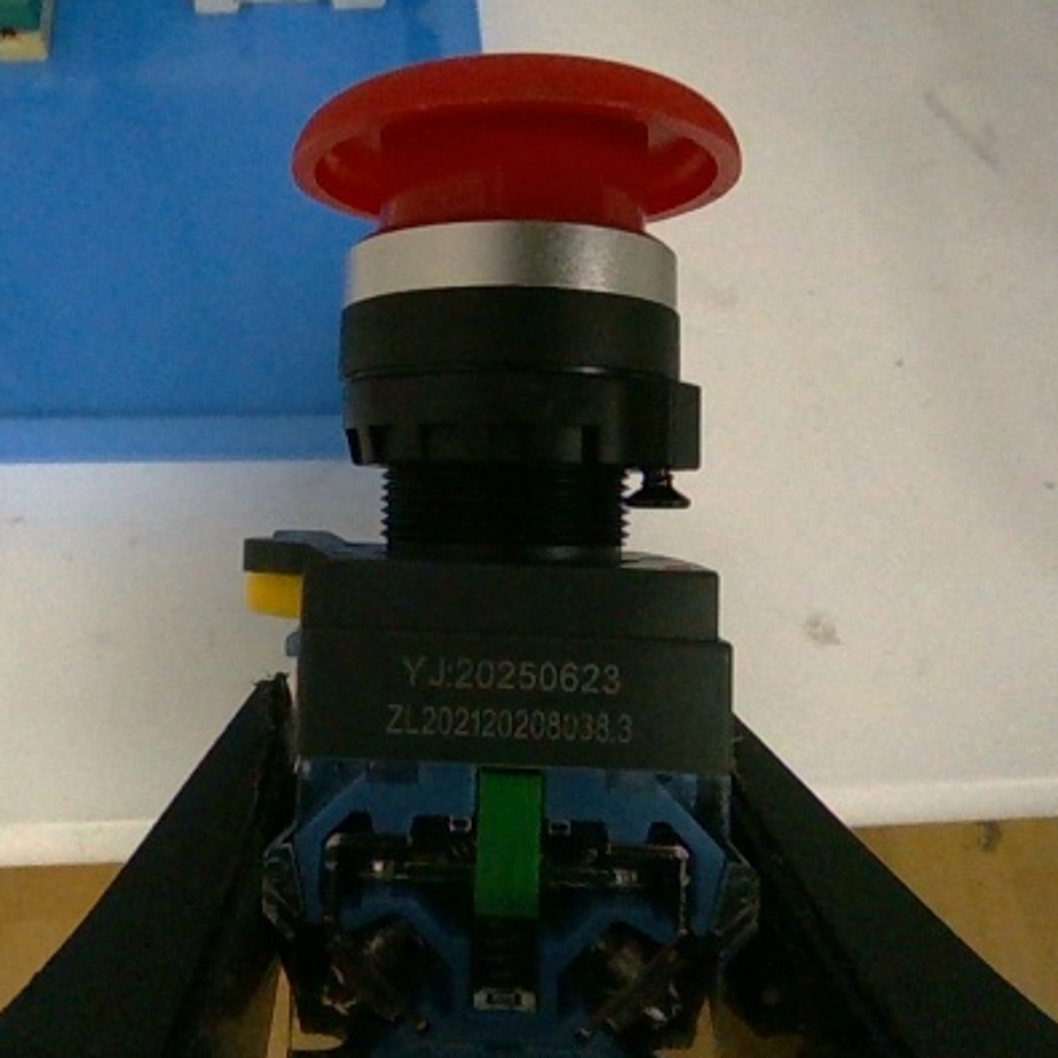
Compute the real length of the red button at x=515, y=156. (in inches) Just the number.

1.3

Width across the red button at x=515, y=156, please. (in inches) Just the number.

0.4

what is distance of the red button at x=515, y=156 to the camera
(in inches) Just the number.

3.0

